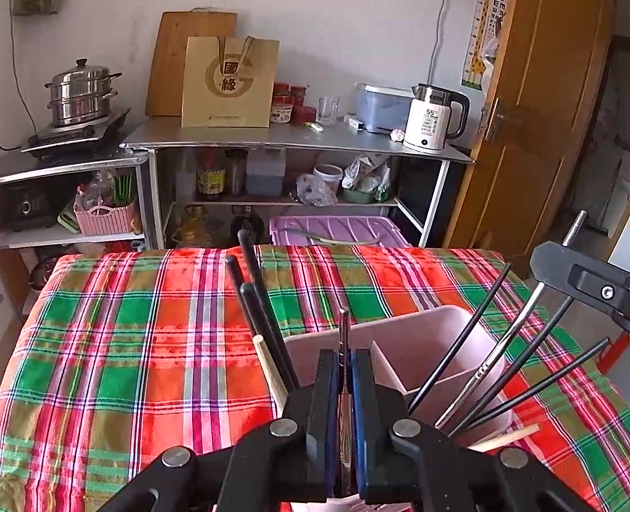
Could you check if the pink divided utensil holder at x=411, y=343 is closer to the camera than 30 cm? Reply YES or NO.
YES

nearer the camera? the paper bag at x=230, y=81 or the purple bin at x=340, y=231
the paper bag

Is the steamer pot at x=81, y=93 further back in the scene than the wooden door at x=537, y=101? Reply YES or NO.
NO

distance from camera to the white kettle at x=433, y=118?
41.8 in

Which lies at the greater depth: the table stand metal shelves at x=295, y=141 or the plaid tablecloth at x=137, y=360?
the table stand metal shelves

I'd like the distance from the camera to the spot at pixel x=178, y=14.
40.8 in

